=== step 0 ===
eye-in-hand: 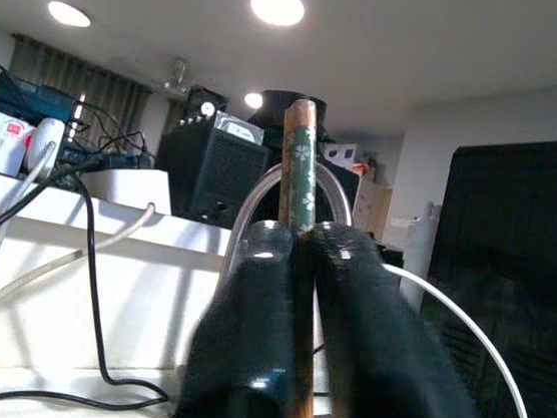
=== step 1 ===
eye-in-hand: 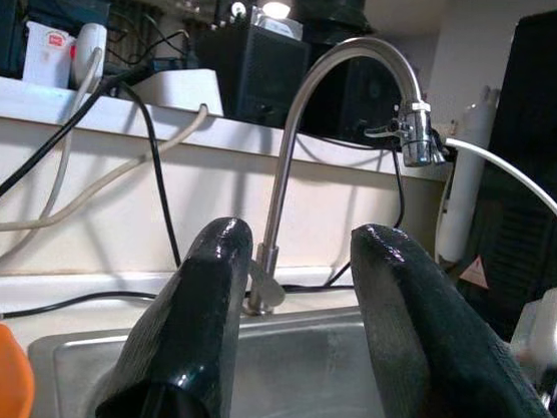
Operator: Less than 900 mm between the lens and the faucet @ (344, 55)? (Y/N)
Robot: Y
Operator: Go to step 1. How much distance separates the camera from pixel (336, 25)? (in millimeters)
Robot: 689 mm
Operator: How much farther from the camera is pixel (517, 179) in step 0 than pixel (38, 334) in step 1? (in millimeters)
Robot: 182 mm
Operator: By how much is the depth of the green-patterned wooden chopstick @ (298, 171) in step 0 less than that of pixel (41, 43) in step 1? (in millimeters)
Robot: 311 mm
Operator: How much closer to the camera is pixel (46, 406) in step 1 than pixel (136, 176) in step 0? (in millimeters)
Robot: 137 mm
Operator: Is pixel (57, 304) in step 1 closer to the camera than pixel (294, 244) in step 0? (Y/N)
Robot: N
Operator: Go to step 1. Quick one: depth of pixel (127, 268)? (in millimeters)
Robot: 500 mm
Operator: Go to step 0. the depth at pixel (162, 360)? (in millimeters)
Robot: 542 mm
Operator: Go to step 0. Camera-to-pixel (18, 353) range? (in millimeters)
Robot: 443 mm
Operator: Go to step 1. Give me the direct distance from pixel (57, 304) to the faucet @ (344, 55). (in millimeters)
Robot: 414 mm
